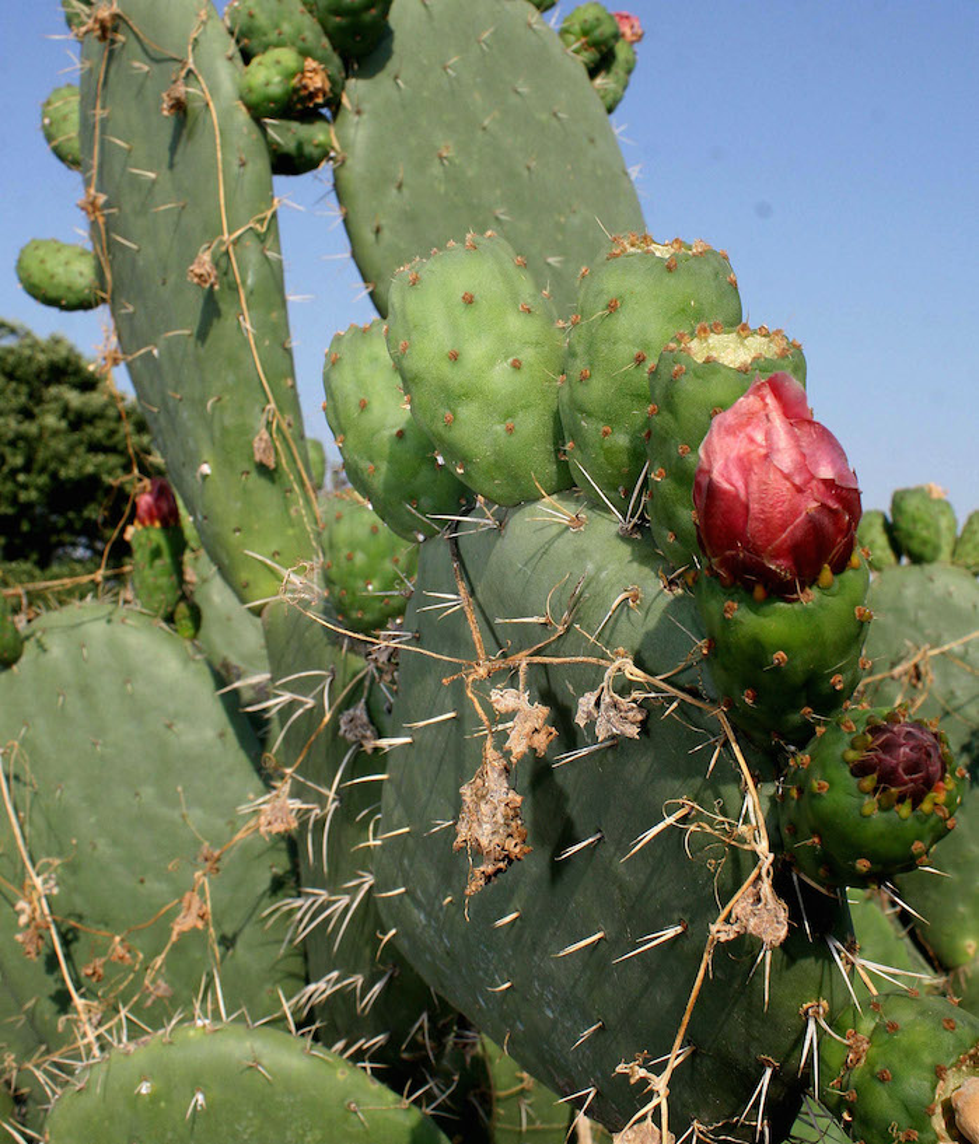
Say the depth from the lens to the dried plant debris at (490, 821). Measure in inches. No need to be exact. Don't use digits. seventeen inches
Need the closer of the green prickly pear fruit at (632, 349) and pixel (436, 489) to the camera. the green prickly pear fruit at (632, 349)
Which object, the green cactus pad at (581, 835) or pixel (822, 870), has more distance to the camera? the green cactus pad at (581, 835)
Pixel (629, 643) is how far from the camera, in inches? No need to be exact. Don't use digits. sixteen inches
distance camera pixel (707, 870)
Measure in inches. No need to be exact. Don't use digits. sixteen inches
